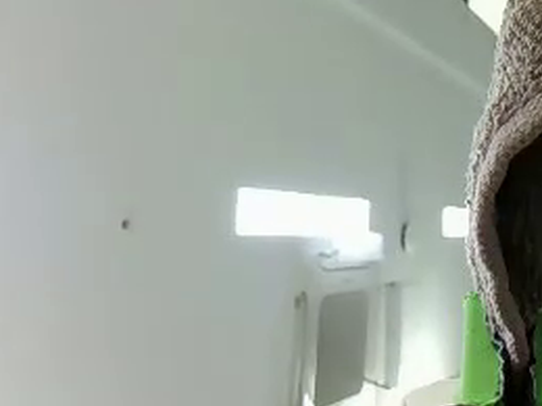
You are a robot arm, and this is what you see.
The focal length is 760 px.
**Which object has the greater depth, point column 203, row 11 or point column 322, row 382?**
point column 322, row 382

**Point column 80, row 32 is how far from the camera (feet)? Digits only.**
6.6

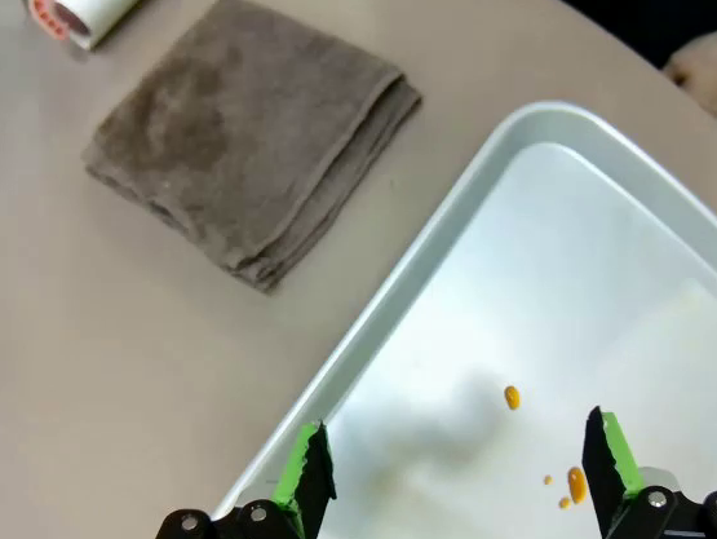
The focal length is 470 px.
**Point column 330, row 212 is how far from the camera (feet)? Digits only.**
0.9

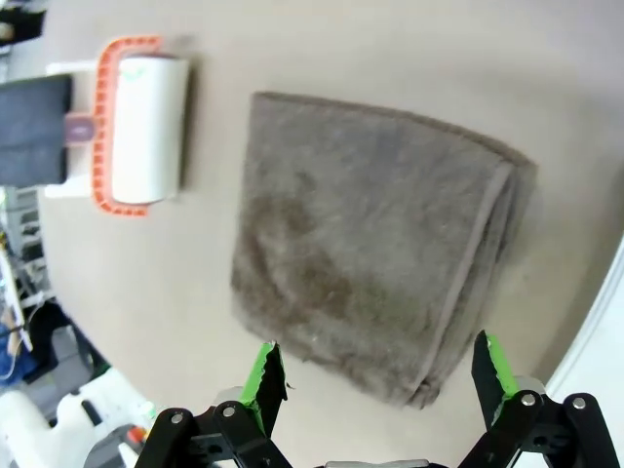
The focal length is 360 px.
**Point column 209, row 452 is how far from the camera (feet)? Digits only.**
0.3

